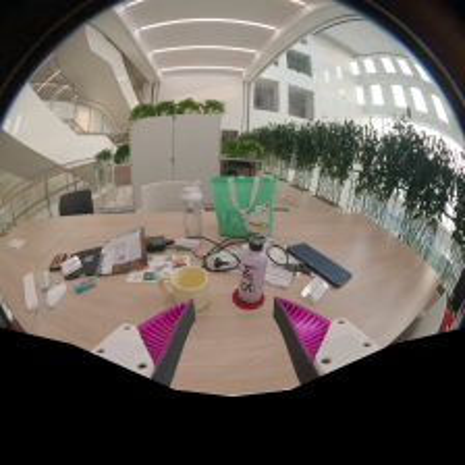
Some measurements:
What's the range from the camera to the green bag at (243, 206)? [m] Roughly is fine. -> The green bag at (243, 206) lies at roughly 0.73 metres from the camera.
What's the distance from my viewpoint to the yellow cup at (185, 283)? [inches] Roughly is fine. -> The distance from the camera to the yellow cup at (185, 283) is 18 inches.
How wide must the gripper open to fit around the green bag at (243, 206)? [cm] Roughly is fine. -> The green bag at (243, 206) has a width of 24 centimetres.
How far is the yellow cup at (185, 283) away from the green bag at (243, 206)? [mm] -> The actual distance between the yellow cup at (185, 283) and the green bag at (243, 206) is close to 402 millimetres.
